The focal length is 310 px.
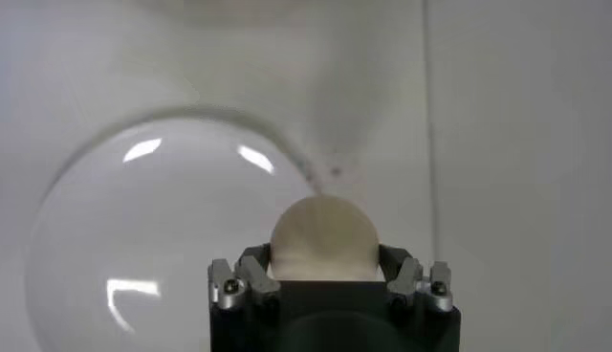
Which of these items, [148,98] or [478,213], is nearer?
[148,98]

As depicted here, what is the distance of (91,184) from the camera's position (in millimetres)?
335

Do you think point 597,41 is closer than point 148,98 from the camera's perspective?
No

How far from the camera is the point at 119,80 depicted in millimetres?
362

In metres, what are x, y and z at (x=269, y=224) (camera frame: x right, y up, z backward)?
(-0.051, -0.059, -0.393)

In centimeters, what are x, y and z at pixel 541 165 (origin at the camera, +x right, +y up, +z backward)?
(38.7, 1.9, -51.7)

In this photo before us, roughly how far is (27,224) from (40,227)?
0.090ft

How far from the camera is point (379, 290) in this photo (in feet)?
0.53

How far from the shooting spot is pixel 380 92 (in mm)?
450

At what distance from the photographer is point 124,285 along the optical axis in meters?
0.35

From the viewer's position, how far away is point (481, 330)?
464 mm

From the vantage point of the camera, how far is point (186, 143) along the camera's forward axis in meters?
0.36

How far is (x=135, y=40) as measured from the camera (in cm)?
36.9

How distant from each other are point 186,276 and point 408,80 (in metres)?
0.40

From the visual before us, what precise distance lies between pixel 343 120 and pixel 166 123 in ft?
0.73

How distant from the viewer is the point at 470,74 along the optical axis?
494 millimetres

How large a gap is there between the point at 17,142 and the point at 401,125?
1.520ft

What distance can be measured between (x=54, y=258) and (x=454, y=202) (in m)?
0.51

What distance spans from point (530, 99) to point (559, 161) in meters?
0.12

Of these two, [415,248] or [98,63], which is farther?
[415,248]

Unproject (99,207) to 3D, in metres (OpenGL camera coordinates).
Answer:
(-0.230, -0.033, -0.341)

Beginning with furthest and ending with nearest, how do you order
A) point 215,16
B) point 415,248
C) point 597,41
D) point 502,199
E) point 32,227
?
1. point 597,41
2. point 502,199
3. point 415,248
4. point 215,16
5. point 32,227

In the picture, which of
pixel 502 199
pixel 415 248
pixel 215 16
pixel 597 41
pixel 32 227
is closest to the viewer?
pixel 32 227
